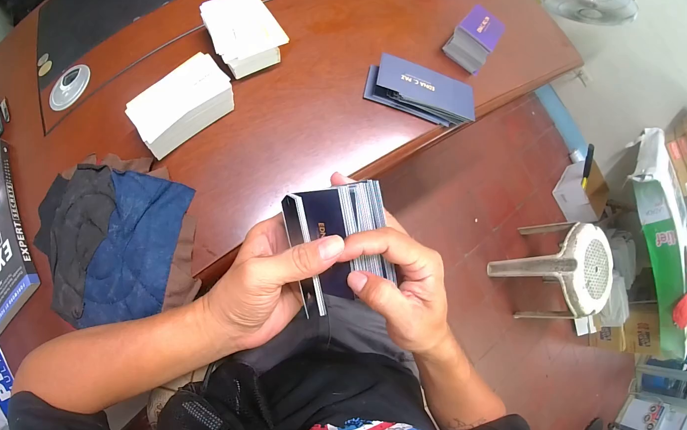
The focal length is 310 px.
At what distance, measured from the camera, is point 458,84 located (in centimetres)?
31.8

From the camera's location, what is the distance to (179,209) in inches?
9.56

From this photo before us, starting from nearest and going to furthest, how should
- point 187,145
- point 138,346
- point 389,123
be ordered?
point 138,346 < point 187,145 < point 389,123

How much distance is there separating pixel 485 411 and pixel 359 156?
1.055 feet

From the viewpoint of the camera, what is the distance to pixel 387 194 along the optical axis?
1.144m

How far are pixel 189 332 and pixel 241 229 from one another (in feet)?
0.330

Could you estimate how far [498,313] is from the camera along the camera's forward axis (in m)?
1.152

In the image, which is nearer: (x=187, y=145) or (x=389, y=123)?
(x=187, y=145)

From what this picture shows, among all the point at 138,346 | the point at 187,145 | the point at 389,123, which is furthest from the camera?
the point at 389,123

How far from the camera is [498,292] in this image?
46.21 inches

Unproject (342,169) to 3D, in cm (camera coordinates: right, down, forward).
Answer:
(-0.1, -4.4, 28.9)

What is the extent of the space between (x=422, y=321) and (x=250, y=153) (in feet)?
0.685

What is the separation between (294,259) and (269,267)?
0.017m

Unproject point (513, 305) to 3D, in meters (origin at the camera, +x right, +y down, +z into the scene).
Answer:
(0.769, 0.379, 1.169)

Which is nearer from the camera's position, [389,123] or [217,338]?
[217,338]

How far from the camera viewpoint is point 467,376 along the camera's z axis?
0.265m

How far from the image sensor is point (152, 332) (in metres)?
0.183

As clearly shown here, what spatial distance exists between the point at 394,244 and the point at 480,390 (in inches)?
8.39

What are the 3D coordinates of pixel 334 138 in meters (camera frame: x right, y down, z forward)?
(-0.009, -0.076, 0.293)

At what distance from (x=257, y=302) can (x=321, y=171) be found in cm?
14.3

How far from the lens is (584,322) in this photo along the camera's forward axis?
1193 millimetres

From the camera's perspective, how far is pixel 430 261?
221 millimetres
